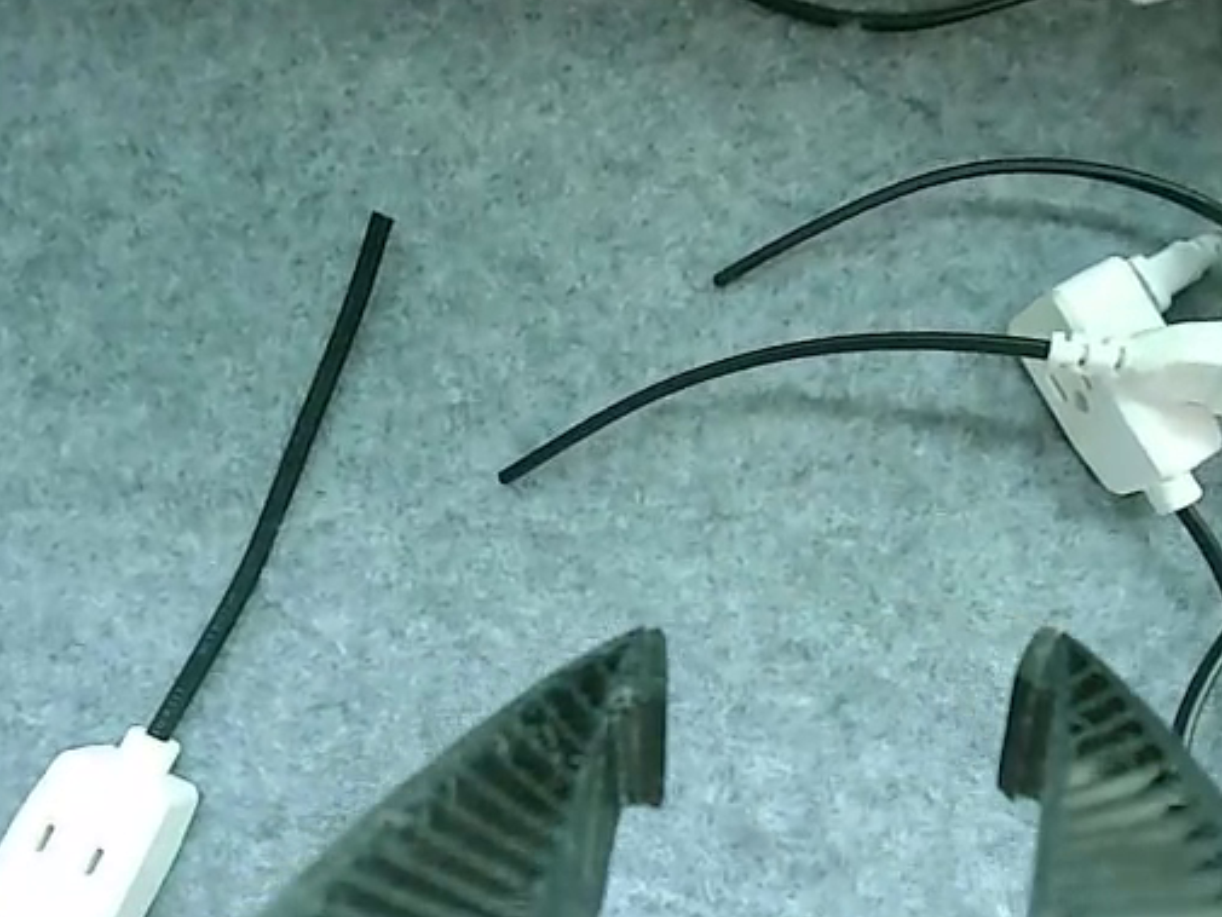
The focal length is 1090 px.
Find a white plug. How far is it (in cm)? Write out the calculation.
Location: (76, 874)
Opposite edges: (12, 825), (150, 900)
Apparent size = sqrt((150 - 12)^2 + (900 - 825)^2) = 157 px
Actual size ≈ 3.3 cm
Depth = focal length * actual size / apparent size = 1090 * 3.3 / 157 = 22.9 cm
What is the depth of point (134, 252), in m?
0.272
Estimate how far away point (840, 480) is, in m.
0.264
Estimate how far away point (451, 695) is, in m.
0.256
